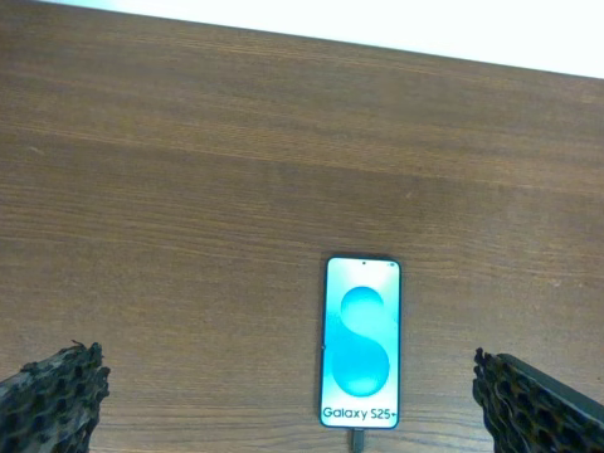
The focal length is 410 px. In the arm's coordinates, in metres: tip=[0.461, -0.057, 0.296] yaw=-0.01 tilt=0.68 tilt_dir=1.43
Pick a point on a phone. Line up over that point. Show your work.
Phone: pixel (361, 364)
Where the gripper would land: (264, 330)
Error right in the image ≈ 0.092 m
Error up in the image ≈ -0.031 m
Image right, in the arm's axes = (cos(yaw), sin(yaw)) = (cos(-0.01), sin(-0.01)) = (1.000, -0.010)
Image up, in the arm's axes = (-sin(yaw), cos(yaw)) = (0.010, 1.000)
Move = error right · image right + error up · image up = 0.092 · (1.000, -0.010) + (-0.031) · (0.010, 1.000) = (0.092, -0.032) m
New position = tip + move = (0.461, -0.057) + (0.092, -0.032) = (0.553, -0.089) m
Length of the move = √(0.092² + (-0.032)²) = 0.097 m
Lined up to begin with (within 0.02 m)? 0.097 ≥ 0.02, so no
